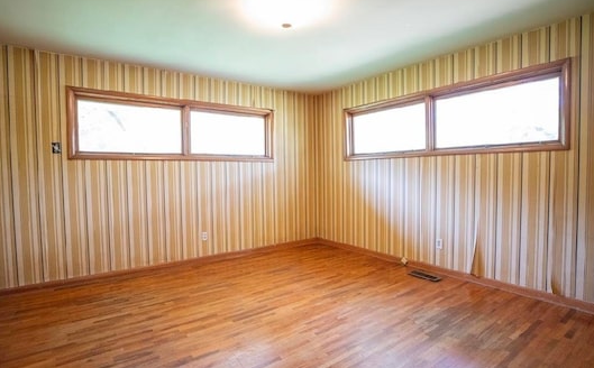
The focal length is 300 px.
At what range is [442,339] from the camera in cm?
223

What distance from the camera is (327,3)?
7.76 feet

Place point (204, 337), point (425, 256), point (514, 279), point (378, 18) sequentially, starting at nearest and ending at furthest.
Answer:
point (204, 337) < point (378, 18) < point (514, 279) < point (425, 256)

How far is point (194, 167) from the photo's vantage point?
407cm

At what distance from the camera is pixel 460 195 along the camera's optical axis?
139 inches

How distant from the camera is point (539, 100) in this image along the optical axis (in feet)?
9.90

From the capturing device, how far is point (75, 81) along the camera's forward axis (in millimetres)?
3207

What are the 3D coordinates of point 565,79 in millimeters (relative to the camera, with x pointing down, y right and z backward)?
(-924, 2346, -2796)

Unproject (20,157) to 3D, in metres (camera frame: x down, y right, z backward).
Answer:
(-0.28, -2.88, -2.95)

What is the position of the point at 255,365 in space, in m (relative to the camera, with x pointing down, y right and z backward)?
(1.14, -0.27, -1.87)

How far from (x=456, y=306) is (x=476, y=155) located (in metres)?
1.62

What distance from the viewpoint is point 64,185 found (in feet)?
10.4

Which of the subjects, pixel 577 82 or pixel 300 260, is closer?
pixel 577 82

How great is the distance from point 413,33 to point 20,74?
157 inches

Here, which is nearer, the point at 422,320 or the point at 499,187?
the point at 422,320

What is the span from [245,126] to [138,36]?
2046mm

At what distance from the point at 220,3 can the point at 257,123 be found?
98.7 inches

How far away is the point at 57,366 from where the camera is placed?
5.94 ft

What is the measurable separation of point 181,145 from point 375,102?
2786mm

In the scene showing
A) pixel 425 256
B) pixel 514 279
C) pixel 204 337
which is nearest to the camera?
pixel 204 337

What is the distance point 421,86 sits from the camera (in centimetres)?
383

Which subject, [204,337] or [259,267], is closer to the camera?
[204,337]

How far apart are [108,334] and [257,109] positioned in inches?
137
